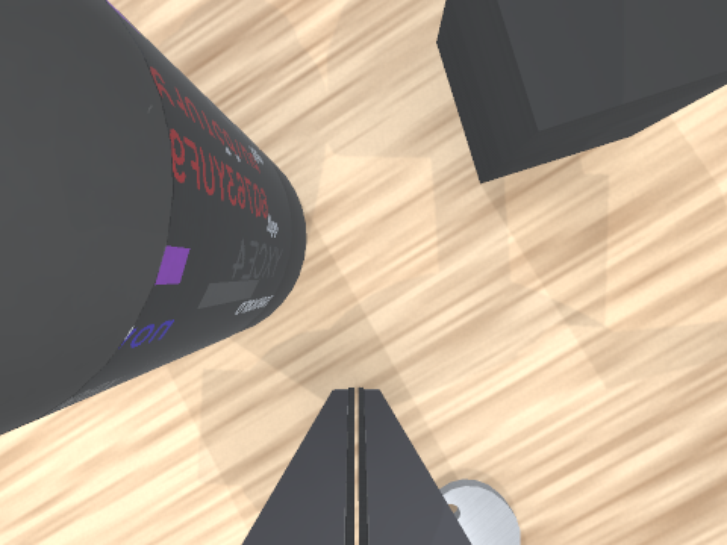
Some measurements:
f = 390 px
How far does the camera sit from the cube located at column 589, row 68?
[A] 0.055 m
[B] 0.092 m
[A]
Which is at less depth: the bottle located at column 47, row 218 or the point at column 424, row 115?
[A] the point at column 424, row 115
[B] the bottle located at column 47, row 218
[B]
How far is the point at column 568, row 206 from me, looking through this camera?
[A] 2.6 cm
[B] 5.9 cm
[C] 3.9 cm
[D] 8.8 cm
[D]
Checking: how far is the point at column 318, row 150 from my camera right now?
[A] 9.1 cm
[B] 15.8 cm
[A]
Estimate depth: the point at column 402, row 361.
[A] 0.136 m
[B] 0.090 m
[B]
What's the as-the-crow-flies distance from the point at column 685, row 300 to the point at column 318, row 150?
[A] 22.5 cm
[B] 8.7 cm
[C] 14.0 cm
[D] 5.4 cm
[B]
